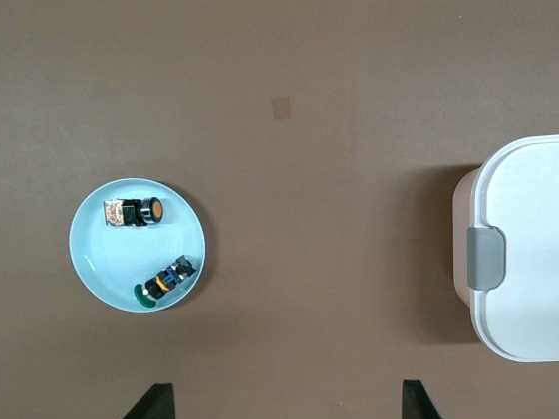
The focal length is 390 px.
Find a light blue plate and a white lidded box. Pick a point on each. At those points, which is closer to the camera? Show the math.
Light blue plate: at (101, 261), depth ~ 54.1 cm
White lidded box: at (550, 259), depth ~ 39.0 cm
Depths: 39.0 < 54.1
Answer: white lidded box
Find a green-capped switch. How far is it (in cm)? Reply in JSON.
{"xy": [164, 281], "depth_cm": 51.0}
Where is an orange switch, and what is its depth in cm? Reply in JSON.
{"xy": [138, 212], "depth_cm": 50.8}
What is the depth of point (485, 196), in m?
0.382
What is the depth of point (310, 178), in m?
0.533
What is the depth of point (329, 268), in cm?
54.9
